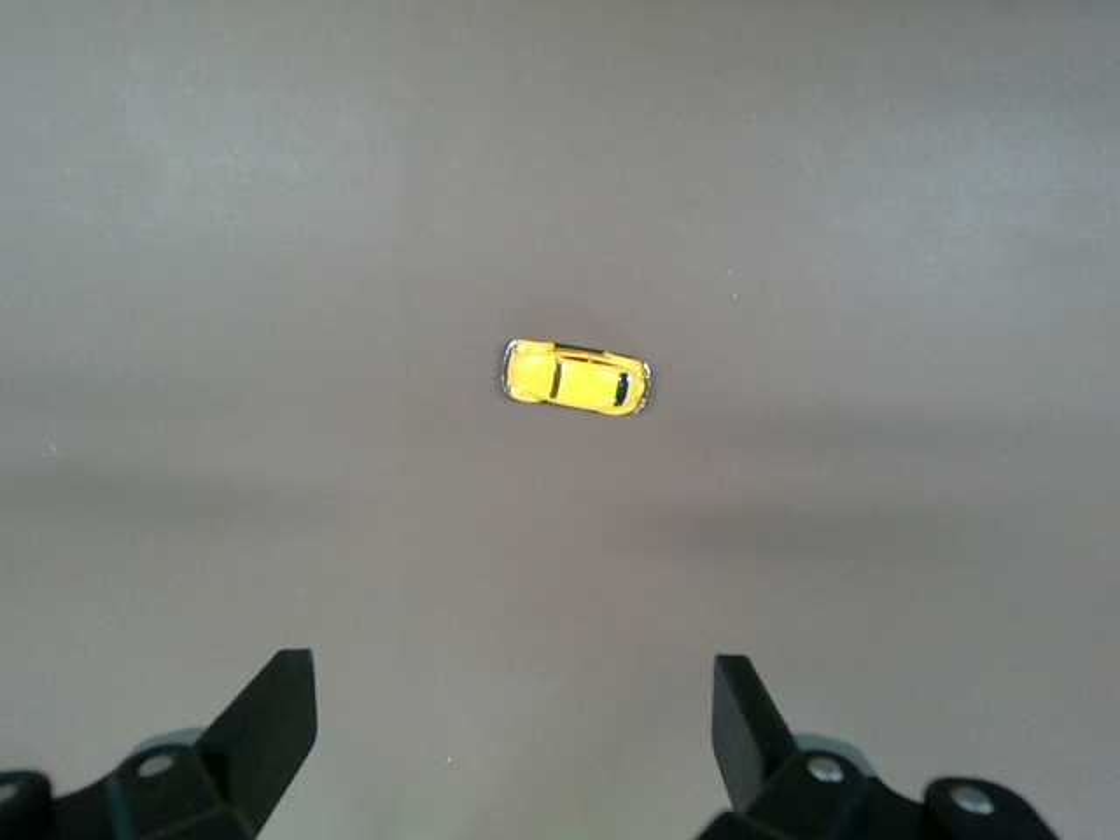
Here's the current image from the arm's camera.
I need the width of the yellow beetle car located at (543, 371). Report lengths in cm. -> 4.5 centimeters.
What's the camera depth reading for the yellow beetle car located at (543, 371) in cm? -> 50.4 centimeters.
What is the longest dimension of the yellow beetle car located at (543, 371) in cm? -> 11.3 centimeters.
